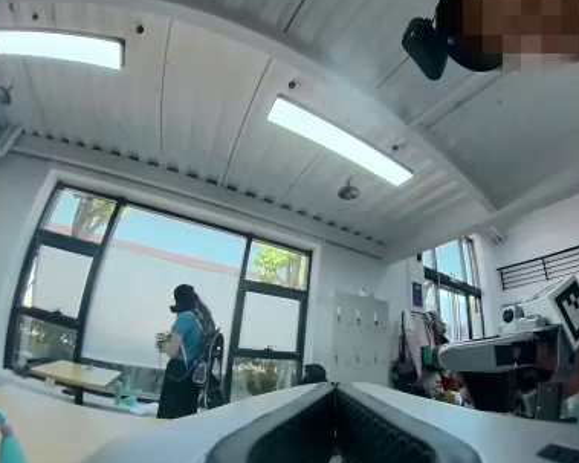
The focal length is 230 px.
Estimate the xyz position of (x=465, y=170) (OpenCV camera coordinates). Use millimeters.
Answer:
(1641, -655, 1835)

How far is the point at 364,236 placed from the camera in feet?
11.513

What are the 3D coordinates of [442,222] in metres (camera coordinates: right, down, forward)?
(1.974, -0.180, 2.633)

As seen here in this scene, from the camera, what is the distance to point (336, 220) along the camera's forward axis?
323.2 centimetres

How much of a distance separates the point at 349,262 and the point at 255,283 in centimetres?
140.8

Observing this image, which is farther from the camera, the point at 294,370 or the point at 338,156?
the point at 294,370

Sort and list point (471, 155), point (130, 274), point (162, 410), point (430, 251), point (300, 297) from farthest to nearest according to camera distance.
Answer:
1. point (430, 251)
2. point (300, 297)
3. point (130, 274)
4. point (471, 155)
5. point (162, 410)

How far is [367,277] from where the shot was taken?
11.128 feet

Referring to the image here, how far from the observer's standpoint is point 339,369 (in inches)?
86.95

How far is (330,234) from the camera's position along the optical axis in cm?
329.7

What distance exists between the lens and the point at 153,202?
2.744 m

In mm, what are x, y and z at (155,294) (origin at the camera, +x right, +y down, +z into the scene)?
(-1602, 681, 2538)

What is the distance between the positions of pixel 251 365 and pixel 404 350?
2236mm

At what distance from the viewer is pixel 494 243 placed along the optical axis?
20.163ft

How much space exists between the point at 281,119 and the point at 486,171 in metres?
2.056

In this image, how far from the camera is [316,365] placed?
1.940 meters

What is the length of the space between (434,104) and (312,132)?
0.881 m

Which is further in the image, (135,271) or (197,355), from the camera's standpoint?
(135,271)

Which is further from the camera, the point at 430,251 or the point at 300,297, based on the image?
the point at 430,251

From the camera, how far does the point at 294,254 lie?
3.420m

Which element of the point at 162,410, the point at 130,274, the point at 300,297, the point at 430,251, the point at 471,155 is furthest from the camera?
the point at 430,251

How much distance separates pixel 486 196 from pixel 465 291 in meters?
4.467

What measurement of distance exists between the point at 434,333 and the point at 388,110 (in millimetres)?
3404
